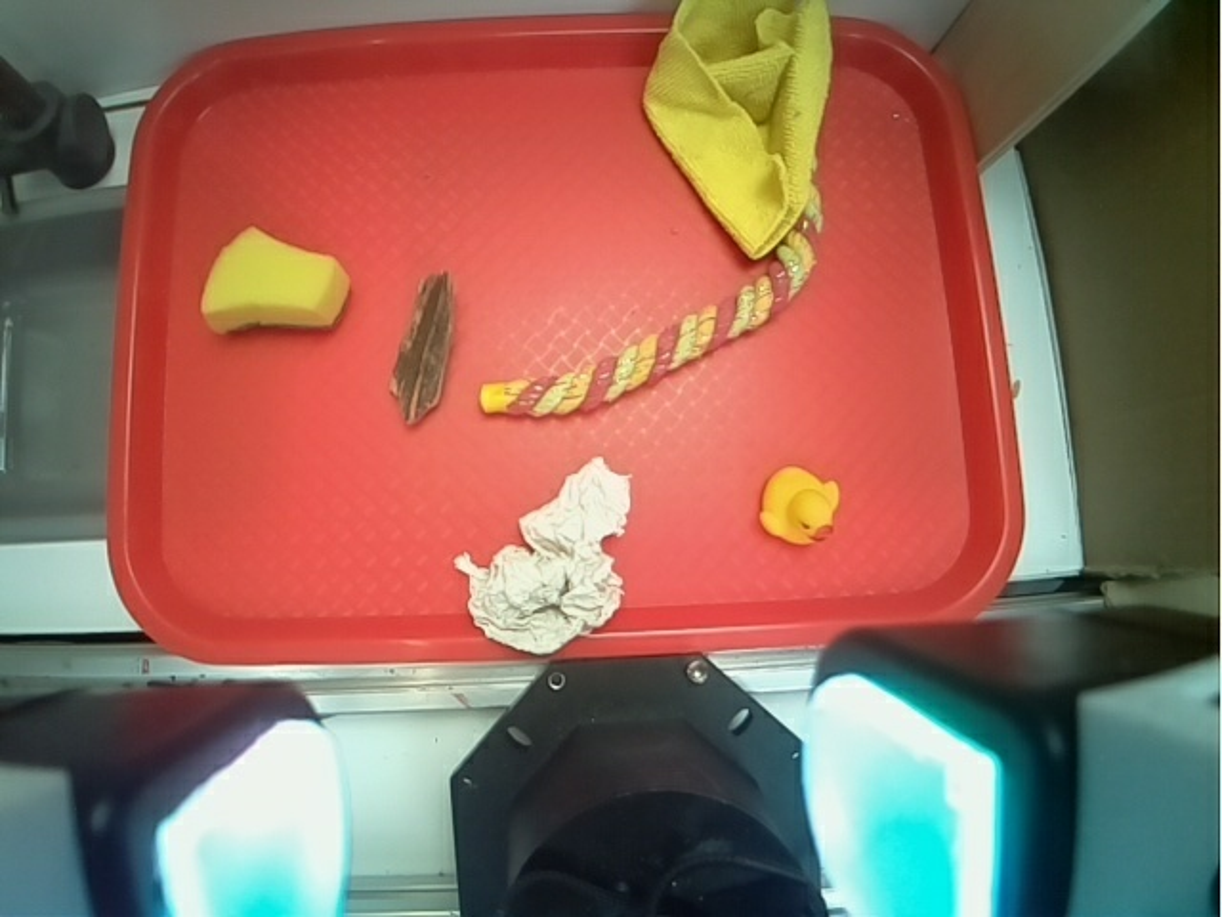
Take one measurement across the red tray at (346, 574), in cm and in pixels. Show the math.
Actual span ≈ 42.3 cm
Edge pixels: (115, 358), (998, 318)
Apparent span = √((998 − 115)² + (358 − 318)²) = 884 px
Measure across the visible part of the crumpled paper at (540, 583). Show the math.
Actual span ≈ 8.0 cm
Edge pixels: (480, 628), (627, 519)
Apparent span = √((627 − 480)² + (628 − 519)²) = 183 px
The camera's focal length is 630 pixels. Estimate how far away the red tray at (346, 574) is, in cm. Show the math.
Depth = focal length × actual span / apparent span = 630 × 42.3 / 884 = 30.1 cm
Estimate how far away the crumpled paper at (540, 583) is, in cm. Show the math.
Depth = focal length × actual span / apparent span = 630 × 8.0 / 183 = 27.5 cm
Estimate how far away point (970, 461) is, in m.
0.297
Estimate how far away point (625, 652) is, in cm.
27.6
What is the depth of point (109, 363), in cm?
30.5
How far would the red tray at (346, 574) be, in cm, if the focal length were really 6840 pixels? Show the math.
Depth = focal length × actual span / apparent span = 6840 × 42.3 / 884 = 327.3 cm
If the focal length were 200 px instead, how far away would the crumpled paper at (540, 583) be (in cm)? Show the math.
Depth = focal length × actual span / apparent span = 200 × 8.0 / 183 = 8.7 cm
